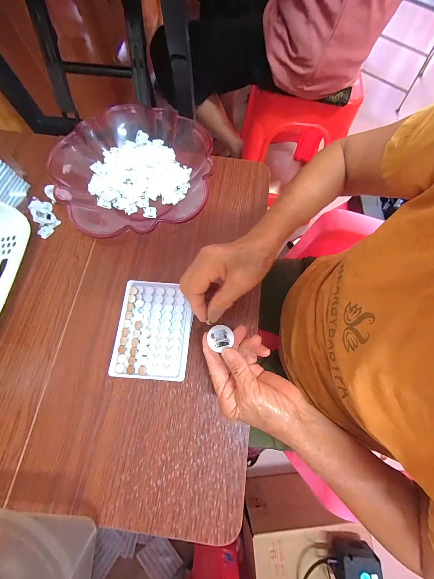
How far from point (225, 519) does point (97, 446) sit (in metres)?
0.185

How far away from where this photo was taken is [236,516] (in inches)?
9.87

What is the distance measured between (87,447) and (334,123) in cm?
93.8

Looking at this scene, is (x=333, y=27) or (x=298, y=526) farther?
(x=298, y=526)

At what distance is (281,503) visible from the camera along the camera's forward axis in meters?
0.566

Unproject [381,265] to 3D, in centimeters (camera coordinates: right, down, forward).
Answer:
(17.5, -2.5, 21.8)

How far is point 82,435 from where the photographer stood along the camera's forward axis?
279mm

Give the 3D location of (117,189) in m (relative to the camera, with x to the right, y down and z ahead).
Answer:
(-0.176, -0.178, 0.364)

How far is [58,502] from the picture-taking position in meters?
0.250

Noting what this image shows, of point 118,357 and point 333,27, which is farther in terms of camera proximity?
point 333,27

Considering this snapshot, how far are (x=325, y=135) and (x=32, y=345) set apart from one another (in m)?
0.906

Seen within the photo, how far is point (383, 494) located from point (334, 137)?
84.1 cm

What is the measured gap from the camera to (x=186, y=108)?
463 mm

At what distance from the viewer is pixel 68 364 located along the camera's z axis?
0.299m

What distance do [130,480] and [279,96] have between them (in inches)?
34.40

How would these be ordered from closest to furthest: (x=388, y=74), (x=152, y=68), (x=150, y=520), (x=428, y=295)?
(x=428, y=295) < (x=150, y=520) < (x=152, y=68) < (x=388, y=74)

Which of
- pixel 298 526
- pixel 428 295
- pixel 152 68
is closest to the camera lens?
pixel 428 295

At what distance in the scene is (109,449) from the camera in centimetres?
27.0

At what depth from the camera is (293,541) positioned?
1.565ft

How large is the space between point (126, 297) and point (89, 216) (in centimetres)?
14.4

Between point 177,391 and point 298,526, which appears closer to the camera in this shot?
point 177,391

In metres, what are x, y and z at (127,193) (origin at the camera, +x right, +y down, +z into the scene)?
(-0.158, -0.169, 0.363)

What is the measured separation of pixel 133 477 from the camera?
26.2cm
